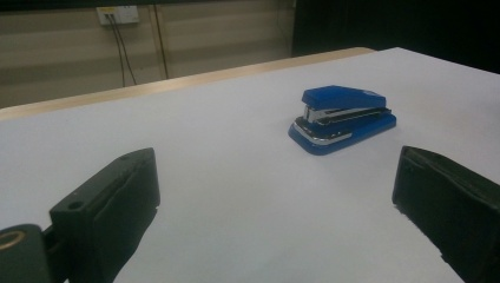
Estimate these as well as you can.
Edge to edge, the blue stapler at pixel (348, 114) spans 6.8 cm.
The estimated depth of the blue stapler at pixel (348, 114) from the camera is 28.6 cm.
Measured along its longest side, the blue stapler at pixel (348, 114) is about 11.6 cm.
